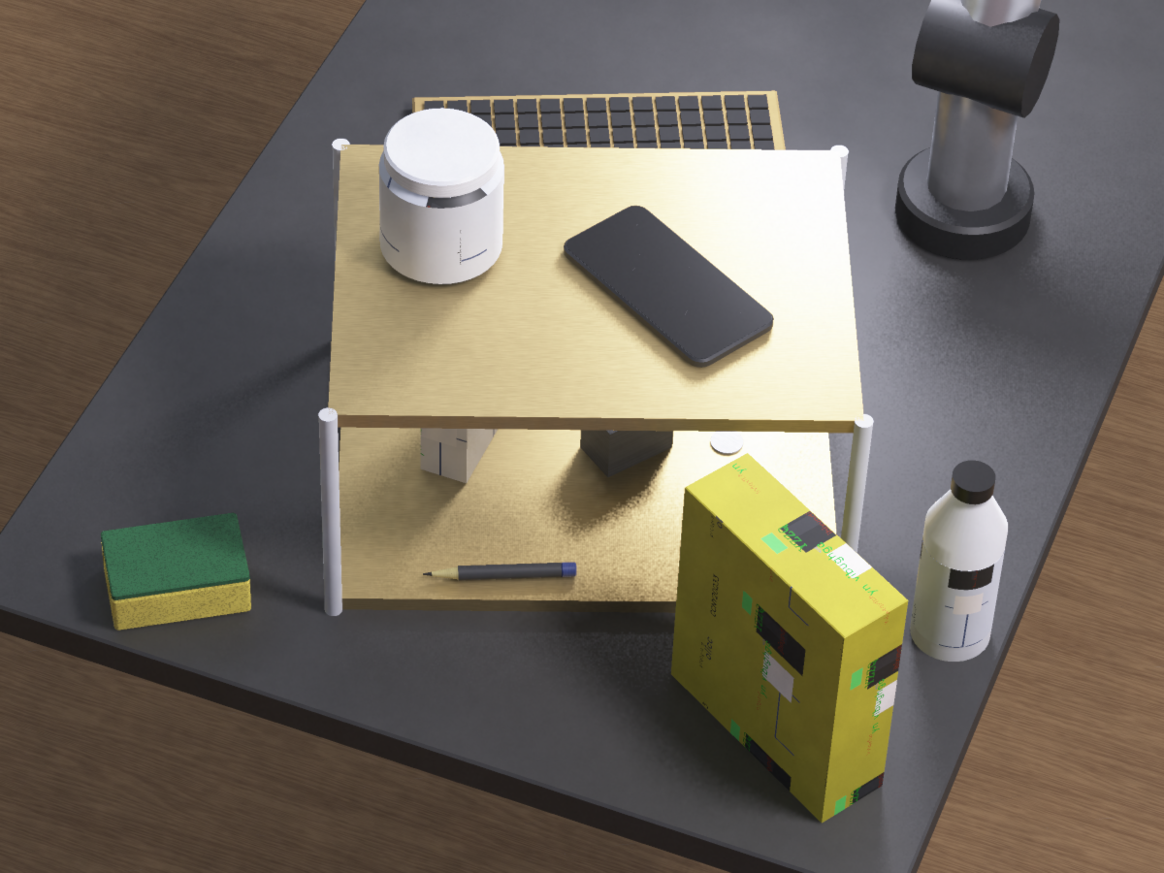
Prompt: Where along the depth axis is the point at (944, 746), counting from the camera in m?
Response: 2.61 m from the camera.

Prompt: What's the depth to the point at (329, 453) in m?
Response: About 2.55 m.

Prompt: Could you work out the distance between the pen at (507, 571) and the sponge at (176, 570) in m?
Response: About 0.24 m apart.

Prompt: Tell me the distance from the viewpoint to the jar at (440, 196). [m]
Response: The camera is 2.56 m from the jar at (440, 196).

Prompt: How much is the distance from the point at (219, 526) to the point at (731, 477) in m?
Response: approx 0.40 m

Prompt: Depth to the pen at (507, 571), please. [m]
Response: Roughly 2.68 m from the viewpoint.

